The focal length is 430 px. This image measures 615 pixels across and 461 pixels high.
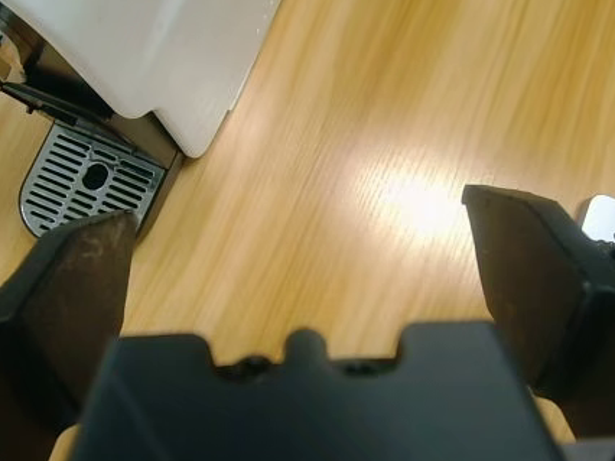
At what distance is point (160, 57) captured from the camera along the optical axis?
0.199m

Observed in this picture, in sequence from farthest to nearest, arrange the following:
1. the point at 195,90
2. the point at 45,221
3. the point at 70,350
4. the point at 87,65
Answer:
1. the point at 45,221
2. the point at 195,90
3. the point at 87,65
4. the point at 70,350

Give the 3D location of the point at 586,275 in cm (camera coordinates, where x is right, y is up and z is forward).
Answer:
(4.9, -0.8, 7.6)

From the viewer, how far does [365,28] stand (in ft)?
1.115

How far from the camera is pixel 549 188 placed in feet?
1.069

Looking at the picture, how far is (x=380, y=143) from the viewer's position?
0.326 meters

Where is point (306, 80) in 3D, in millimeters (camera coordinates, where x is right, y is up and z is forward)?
(-1, 115, 331)

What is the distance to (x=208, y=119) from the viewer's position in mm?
290

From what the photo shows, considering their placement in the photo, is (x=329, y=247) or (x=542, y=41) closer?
(x=329, y=247)

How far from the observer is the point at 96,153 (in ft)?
0.942

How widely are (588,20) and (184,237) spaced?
1.178 feet

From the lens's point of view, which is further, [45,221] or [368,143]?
[368,143]

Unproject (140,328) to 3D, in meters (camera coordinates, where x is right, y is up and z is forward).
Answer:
(-0.118, -0.069, 0.298)

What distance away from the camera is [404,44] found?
33.9 cm

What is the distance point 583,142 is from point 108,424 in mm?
379

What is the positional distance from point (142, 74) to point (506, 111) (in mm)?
267

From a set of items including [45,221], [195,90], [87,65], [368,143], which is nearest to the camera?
[87,65]

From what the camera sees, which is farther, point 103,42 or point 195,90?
point 195,90

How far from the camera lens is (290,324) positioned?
30.2cm

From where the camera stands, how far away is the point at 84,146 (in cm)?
28.7

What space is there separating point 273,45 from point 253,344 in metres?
0.226

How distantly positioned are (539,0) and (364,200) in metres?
0.217

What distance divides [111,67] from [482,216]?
14.8cm
